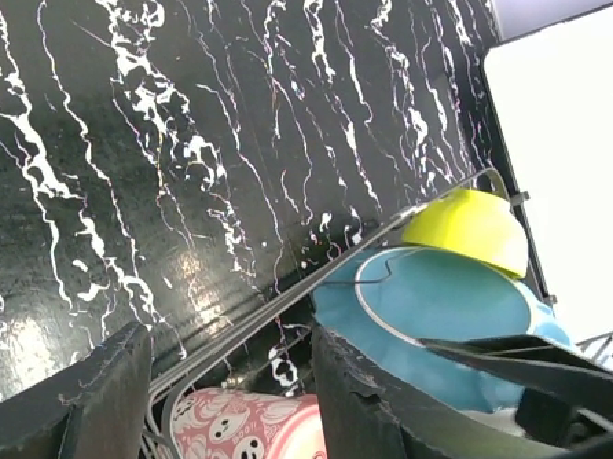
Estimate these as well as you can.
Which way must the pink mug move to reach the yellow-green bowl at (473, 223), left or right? right
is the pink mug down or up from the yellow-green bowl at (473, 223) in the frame down
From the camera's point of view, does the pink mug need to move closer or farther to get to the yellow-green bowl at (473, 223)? farther
